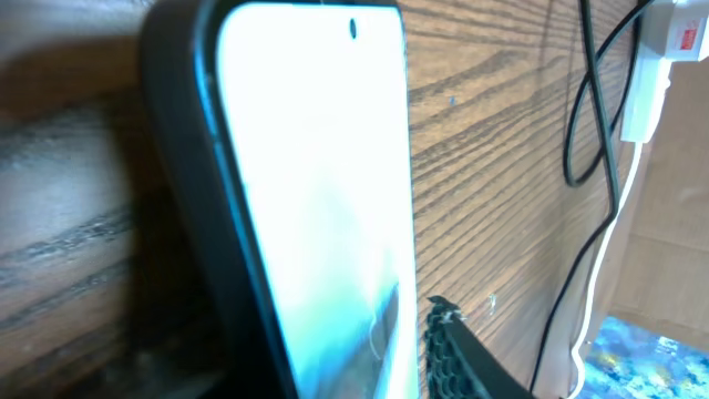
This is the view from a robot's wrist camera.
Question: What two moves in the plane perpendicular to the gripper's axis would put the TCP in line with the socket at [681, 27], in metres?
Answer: 0.272 metres to the right, 0.070 metres up

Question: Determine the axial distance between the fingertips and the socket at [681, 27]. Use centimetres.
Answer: 26.1 centimetres

